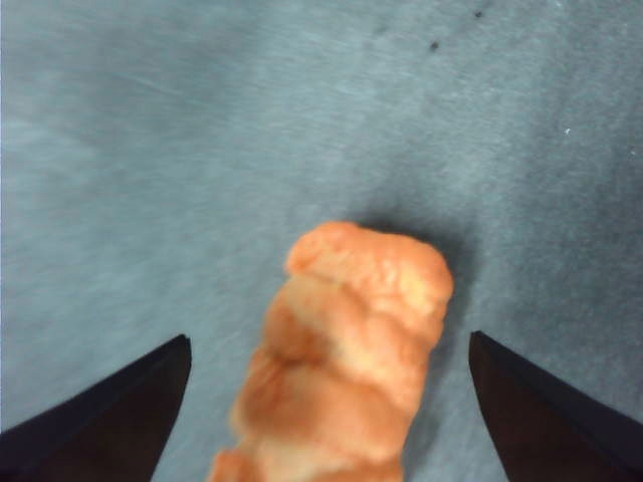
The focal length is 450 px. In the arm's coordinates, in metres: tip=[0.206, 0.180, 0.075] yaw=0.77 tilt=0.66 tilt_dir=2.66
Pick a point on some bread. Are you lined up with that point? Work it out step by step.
Bread: pixel (327, 404)
Spot straight below the gripper: (340, 348)
Error right in the image: about -0.003 m
Error up in the image: about -0.016 m
Image right, in the arm's axes = (cos(yaw), sin(yaw)) = (cos(0.77), sin(0.77)) = (0.718, 0.696)
Image up, in the arm's axes = (-sin(yaw), cos(yaw)) = (-0.696, 0.718)
Move = error right * image right + error up * image up = -0.003 * (0.718, 0.696) + (-0.016) * (-0.696, 0.718) = (0.009, -0.014) m
Target = tip + move = (0.206, 0.180) + (0.009, -0.014) = (0.215, 0.166) m
Distance to move = sqrt(0.009^2 + (-0.014)^2) = 0.017 m
Lined up (within 0.02 m)? 0.017 < 0.02, so yes
